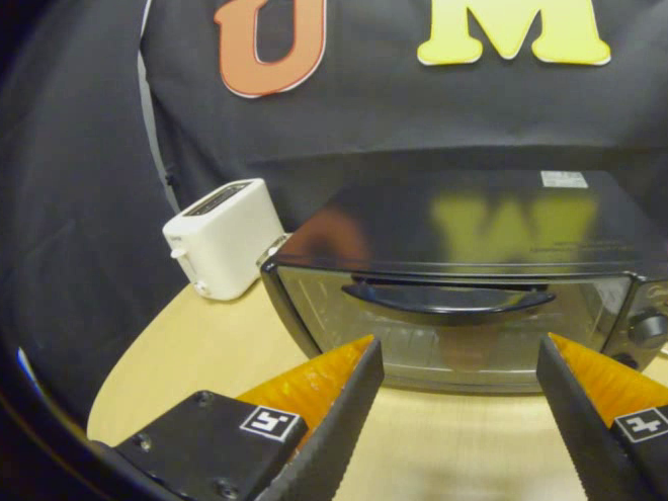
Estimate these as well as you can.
> What is the Euclidean distance between pixel x=618, y=189 and pixel x=266, y=416, in meters?
They're about 0.366 m apart.
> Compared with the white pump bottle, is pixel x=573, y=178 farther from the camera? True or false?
I can't see the white pump bottle here.
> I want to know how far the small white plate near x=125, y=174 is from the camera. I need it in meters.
No small white plate in view, so I can't say.
> how far away is pixel x=257, y=164 from the camera in this shot
I need it in meters.
Roughly 0.700 m from the viewpoint.
> Point to the white pop-up toaster.
x=223, y=238
> Does the photo show a black toaster oven? True or false?
true
